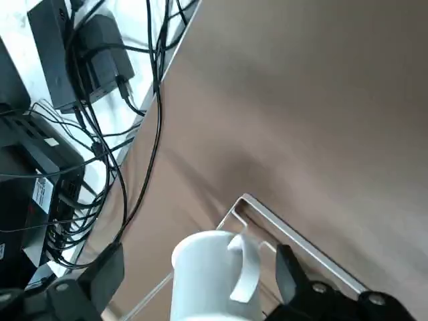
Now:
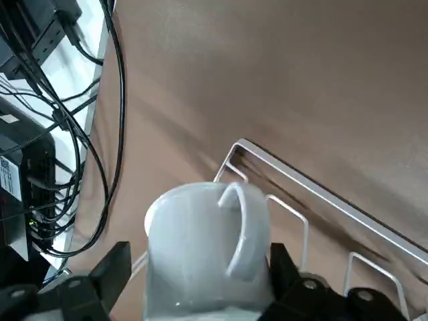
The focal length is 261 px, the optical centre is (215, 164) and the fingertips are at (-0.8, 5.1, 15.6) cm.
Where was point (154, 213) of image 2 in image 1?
[182, 252]
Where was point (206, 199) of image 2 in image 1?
[219, 244]
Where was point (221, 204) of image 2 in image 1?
[229, 248]
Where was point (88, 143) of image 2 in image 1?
[118, 173]
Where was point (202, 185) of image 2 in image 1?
[216, 233]
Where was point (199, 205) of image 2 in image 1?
[214, 248]
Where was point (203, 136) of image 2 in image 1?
[217, 186]
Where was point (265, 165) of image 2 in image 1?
[263, 218]
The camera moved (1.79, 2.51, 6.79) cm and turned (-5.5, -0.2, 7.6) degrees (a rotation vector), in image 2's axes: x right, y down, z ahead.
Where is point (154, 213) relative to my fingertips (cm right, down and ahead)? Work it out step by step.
In image 1: (182, 252)
Lens distortion: small
With the camera's turn undone = (182, 252) rotated by (5.5, 0.2, -7.6) degrees = (194, 228)
Shift in x = 194 − 154 = 40 px
Pixels from centre = 194 − 215 = -21 px
Depth = (focal length × move right − pixels from centre × move ahead) / shift = (261 × 1.79 − (-21) × 6.79) / 40 = (467.19 − (-142.59)) / 40 = 609.78 / 40 = 15.2 cm
Right of the camera = (x − centre x) × depth / focal length = (154 − 215) × 15.2 / 261 = -3.6 cm
Down from the camera = (y − centre y) × depth / focal length = (213 − 164) × 15.2 / 261 = 2.9 cm
Offset = (right, down, depth) − fingertips = (-3.6, 2.9, 15.2) − (-0.8, 5.1, 15.6) = (-2.8, -2.2, -0.4) cm
If I closed now, would that point be between the fingertips? no
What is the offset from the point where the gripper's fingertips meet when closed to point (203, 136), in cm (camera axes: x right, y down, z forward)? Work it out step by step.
In image 1: (217, 186)
Lens distortion: small
With the camera's turn undone = (217, 186) rotated by (5.5, 0.2, -7.6) degrees = (219, 160)
Shift in y = 160 − 136 = 24 px
Pixels from centre = 160 − 164 = -4 px
Depth = (focal length × move down − pixels from centre × move ahead) / shift = (261 × 2.51 − (-4) × 6.79) / 24 = (655.11 − (-27.16)) / 24 = 682.27 / 24 = 28.4 cm
Right of the camera = (x − centre x) × depth / focal length = (203 − 215) × 28.4 / 261 = -1.3 cm
Down from the camera = (y − centre y) × depth / focal length = (136 − 164) × 28.4 / 261 = -3.0 cm
Offset = (right, down, depth) − fingertips = (-1.3, -3.0, 28.4) − (-0.8, 5.1, 15.6) = (-0.5, -8.1, 12.8) cm
If I closed now, would that point be between the fingertips? no
